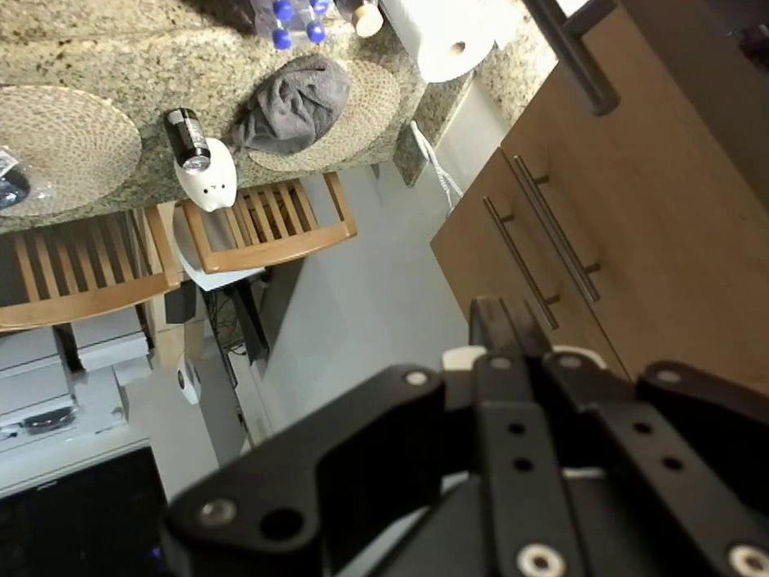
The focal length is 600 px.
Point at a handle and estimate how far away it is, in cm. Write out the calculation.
Location: (579, 270)
Edge pixels: (516, 156), (600, 296)
Size in the image = √((600 − 516)² + (296 − 156)²) = 163 px
Actual size ≈ 19.9 cm
Distance = focal length × actual size / size in the image = 600 × 19.9 / 163 = 73.3 cm
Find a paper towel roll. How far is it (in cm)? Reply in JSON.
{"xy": [434, 16], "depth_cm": 101.5}
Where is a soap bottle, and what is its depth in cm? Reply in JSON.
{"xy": [364, 25], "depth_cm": 100.8}
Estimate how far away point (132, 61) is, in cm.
101.9
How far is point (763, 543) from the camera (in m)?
0.071
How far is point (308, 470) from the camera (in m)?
0.094
